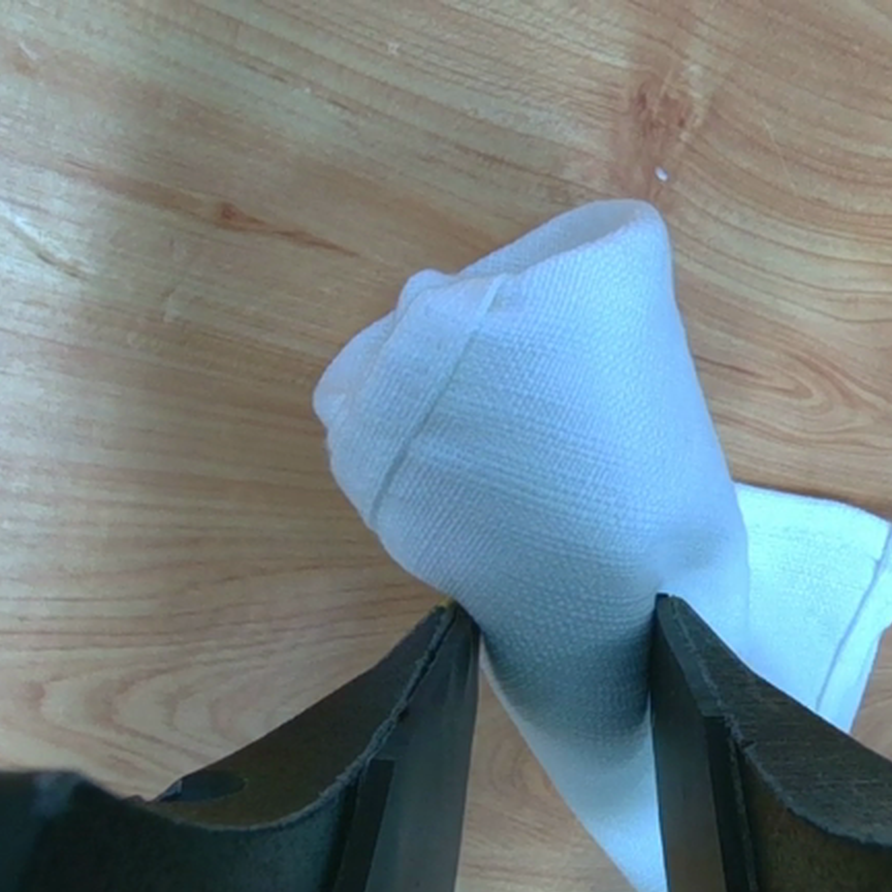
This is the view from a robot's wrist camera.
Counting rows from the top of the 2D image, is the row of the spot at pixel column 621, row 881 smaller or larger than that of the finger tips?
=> larger
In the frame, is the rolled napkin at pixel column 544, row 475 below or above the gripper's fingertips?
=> above
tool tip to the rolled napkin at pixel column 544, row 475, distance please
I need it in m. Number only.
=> 0.033
